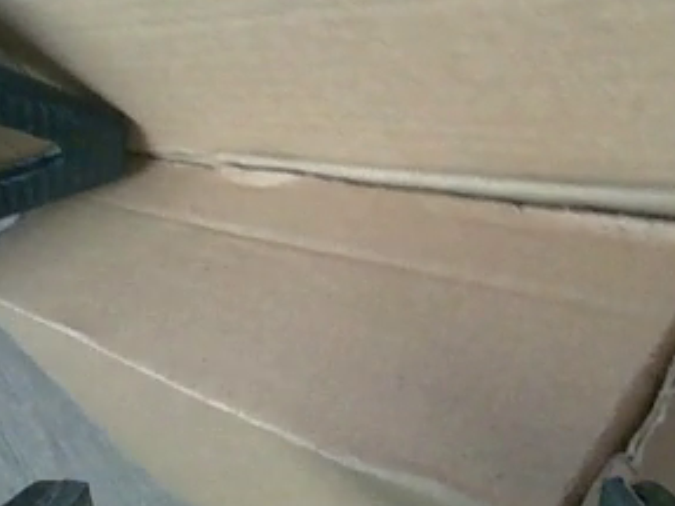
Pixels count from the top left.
viewer distance to the point at (532, 123) ... 12.5 centimeters
estimated depth of the point at (596, 347) ... 11.1 centimeters
the point at (408, 398) depth value ... 12.0 centimeters
the point at (1, 184) distance to camera ... 20.7 centimeters
depth excess of the point at (142, 121) over the point at (466, 203) ... 6.1 centimeters
